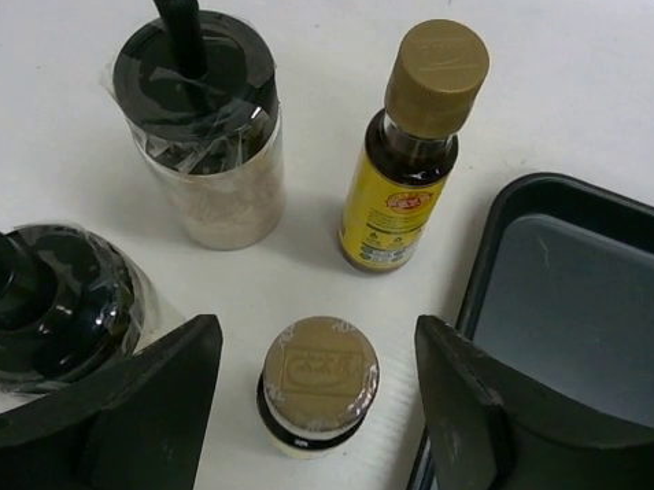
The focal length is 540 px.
Question: Edge to edge, how wide is the slim yellow-labelled bottle located at (x=442, y=65)? (in cm) Return JSON.
Answer: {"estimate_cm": 3.5}

Question: Estimate the camera's range to the slim yellow-labelled bottle located at (x=442, y=65). (in cm) Return JSON.
Answer: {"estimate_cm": 16.0}

Question: Depth to the black tray located at (x=639, y=312), please. (in cm) Return JSON.
Answer: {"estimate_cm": 30.1}

